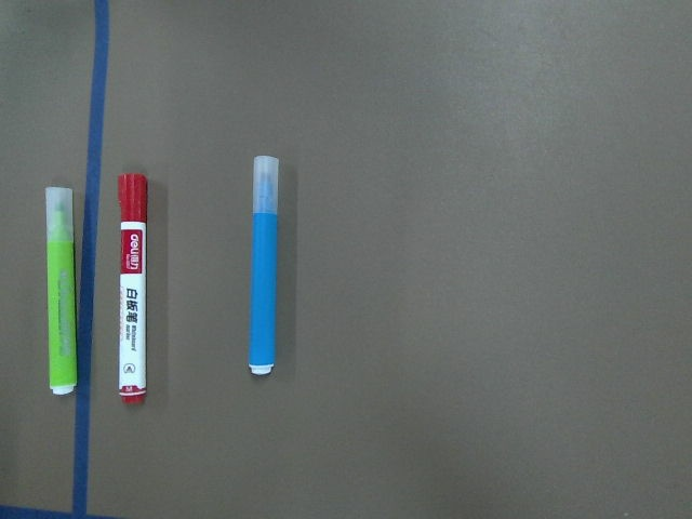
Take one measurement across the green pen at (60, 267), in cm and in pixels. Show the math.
True size ≈ 13.3 cm
Endpoints: (59, 187), (63, 393)
Size in the image = sqrt((63 - 59)^2 + (393 - 187)^2) = 206 px
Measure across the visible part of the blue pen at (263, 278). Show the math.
True size ≈ 13.4 cm
Endpoints: (261, 374), (266, 156)
Size in the image = sqrt((266 - 261)^2 + (374 - 156)^2) = 218 px
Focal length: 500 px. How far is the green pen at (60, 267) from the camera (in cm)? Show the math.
Distance from the camera = focal length * true size / size in the image = 500 * 13.3 / 206 = 32.3 cm
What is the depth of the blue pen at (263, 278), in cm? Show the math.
Distance from the camera = focal length * true size / size in the image = 500 * 13.4 / 218 = 30.7 cm
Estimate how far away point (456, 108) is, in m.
0.306
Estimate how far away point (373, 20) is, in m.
0.315
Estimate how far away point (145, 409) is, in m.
0.321
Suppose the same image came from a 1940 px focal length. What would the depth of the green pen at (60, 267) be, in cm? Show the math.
Distance from the camera = focal length * true size / size in the image = 1940 * 13.3 / 206 = 125.3 cm
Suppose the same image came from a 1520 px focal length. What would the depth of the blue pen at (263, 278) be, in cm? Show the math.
Distance from the camera = focal length * true size / size in the image = 1520 * 13.4 / 218 = 93.4 cm
